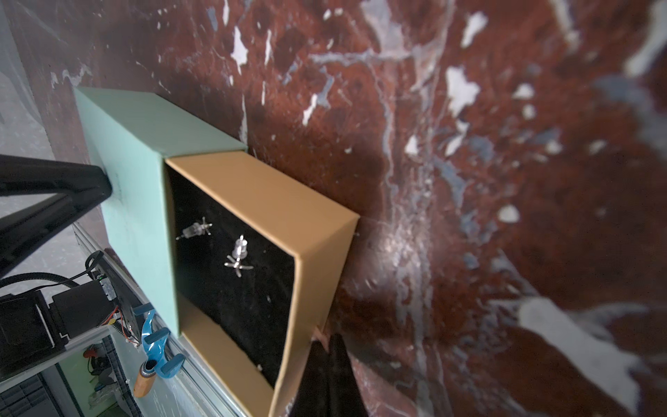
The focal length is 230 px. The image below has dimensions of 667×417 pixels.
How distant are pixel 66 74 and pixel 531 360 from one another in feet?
1.362

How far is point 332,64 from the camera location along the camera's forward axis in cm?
7.1

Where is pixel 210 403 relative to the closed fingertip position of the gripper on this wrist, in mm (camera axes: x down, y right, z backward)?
(133, -119, -143)

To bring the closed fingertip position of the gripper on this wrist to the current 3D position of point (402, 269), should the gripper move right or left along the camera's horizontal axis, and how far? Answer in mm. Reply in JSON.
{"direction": "right", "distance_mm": 24}

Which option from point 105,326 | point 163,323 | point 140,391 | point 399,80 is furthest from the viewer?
point 105,326

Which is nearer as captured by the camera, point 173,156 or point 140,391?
point 173,156

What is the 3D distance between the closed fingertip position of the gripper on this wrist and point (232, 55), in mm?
116

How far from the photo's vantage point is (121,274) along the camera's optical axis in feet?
1.130

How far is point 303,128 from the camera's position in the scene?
0.084m

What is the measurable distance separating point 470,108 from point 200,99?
0.118 meters

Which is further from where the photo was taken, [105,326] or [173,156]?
[105,326]

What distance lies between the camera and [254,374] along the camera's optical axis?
0.110m

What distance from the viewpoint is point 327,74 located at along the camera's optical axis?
0.240 feet

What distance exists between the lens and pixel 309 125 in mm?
82

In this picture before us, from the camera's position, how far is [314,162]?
85 mm

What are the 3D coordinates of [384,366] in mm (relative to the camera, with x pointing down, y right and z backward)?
(56, 22, -90)

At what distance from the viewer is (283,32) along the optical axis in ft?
0.258

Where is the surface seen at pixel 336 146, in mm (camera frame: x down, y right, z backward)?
(-20, 3, -78)

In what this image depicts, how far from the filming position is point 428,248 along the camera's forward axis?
68mm

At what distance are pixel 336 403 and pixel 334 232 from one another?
0.042m

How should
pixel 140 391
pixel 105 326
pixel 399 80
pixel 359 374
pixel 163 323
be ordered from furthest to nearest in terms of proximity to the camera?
pixel 105 326 → pixel 140 391 → pixel 163 323 → pixel 359 374 → pixel 399 80

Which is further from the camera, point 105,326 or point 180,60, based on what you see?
point 105,326

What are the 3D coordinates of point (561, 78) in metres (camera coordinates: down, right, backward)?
(-0.023, 0.045, -0.045)

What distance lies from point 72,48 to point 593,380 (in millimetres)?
382

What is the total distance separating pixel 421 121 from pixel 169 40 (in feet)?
0.441

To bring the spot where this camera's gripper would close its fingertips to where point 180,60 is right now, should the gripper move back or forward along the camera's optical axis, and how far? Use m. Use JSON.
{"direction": "forward", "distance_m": 0.024}
